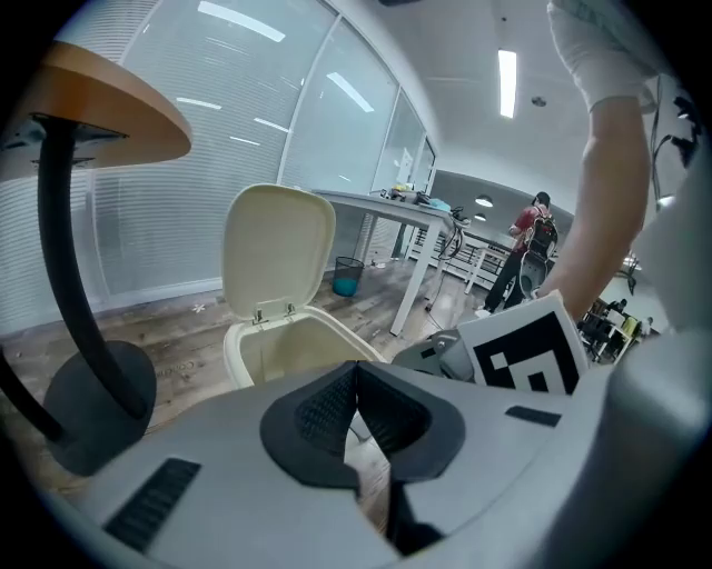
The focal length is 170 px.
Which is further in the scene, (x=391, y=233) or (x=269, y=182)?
(x=391, y=233)

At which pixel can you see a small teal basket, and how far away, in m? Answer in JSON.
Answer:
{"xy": [347, 277], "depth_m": 1.257}

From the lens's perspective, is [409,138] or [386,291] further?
[409,138]

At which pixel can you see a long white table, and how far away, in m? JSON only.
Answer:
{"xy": [384, 206], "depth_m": 0.893}

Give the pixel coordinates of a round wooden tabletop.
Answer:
[112, 106]

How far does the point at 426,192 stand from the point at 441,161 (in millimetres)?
739

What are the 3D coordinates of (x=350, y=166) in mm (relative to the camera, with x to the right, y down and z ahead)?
(-47, -1073, 1347)

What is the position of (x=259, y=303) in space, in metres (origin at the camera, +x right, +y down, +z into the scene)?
(-0.176, 0.037, 0.283)

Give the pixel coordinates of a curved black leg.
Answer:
[67,257]

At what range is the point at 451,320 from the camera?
1.32 meters

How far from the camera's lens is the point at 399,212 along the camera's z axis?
85.3 cm

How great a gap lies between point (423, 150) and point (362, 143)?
1631 mm

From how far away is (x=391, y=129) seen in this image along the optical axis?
1.48 metres

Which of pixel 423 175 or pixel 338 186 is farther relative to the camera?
pixel 423 175

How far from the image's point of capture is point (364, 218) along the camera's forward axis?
176.6cm

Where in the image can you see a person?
[533, 239]

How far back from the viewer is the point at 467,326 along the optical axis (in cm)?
9.0

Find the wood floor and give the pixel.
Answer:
(168, 335)

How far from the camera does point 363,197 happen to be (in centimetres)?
93.3

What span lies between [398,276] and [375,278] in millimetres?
432

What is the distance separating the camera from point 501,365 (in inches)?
2.86

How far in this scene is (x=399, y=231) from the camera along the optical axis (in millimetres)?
2540

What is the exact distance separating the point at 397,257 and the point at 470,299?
139.5 centimetres
